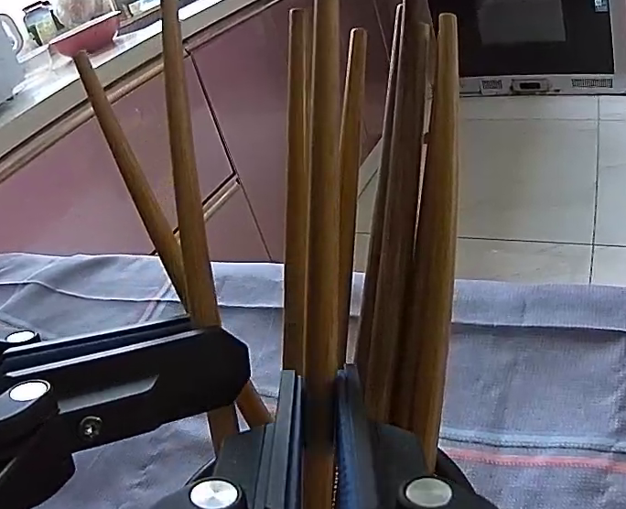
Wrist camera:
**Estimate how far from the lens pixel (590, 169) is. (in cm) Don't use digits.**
one hundred sixty-eight centimetres

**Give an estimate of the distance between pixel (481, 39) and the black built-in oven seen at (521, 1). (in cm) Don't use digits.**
twenty-five centimetres

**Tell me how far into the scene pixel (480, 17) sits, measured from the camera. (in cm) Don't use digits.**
two hundred eleven centimetres

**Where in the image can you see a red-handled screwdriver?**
not in frame

